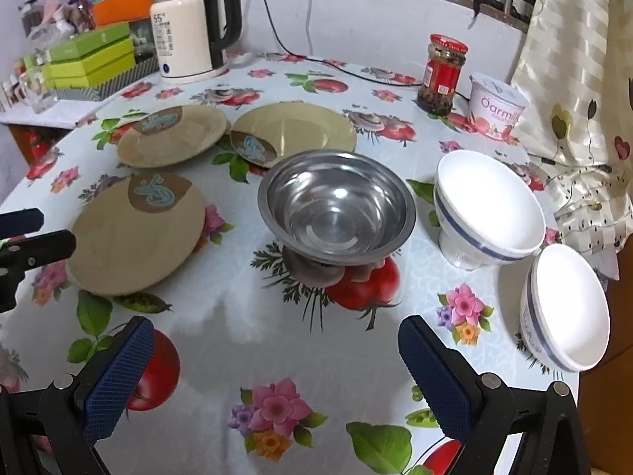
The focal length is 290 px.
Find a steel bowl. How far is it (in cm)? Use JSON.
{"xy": [336, 208], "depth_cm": 27.4}
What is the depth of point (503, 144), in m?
0.370
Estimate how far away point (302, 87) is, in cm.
46.2
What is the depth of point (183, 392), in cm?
17.3
